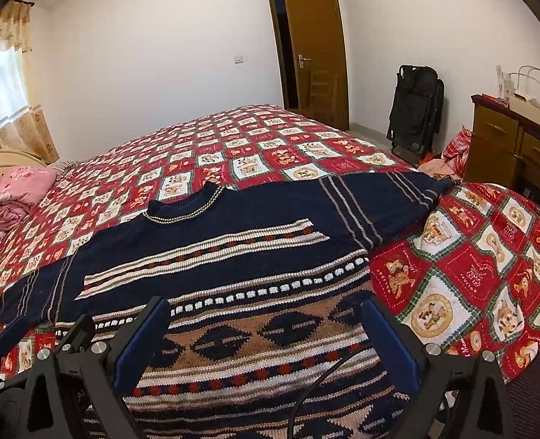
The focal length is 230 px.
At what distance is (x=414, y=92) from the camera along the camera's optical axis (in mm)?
1478

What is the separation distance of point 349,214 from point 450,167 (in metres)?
1.41

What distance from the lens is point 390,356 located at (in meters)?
0.07

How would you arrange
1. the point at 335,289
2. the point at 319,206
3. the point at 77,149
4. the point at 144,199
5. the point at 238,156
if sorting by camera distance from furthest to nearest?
the point at 77,149 > the point at 238,156 > the point at 144,199 > the point at 319,206 > the point at 335,289

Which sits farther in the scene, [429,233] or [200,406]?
[429,233]

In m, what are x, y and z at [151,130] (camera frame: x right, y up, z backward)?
(-1.171, 0.904, -1.967)

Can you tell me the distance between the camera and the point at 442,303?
0.19 m

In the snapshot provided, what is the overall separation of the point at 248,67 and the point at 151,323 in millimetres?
2585

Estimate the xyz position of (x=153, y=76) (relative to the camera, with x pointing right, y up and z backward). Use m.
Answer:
(-1.113, 1.410, -1.725)

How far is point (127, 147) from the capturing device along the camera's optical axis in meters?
1.18

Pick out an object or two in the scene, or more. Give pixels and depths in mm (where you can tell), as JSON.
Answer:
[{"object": "navy knitted sweater", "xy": [247, 244], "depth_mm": 320}, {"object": "brown door", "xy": [314, 56], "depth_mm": 1988}, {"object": "wooden cabinet", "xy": [510, 142]}]

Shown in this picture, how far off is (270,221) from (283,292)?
0.413 feet

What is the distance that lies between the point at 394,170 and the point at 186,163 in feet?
1.84

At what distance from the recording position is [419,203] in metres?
0.32

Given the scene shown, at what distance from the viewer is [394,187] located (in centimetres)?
38.7

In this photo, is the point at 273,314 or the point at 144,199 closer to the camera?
the point at 273,314

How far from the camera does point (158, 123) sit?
6.472ft

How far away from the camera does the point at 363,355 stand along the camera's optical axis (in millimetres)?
199
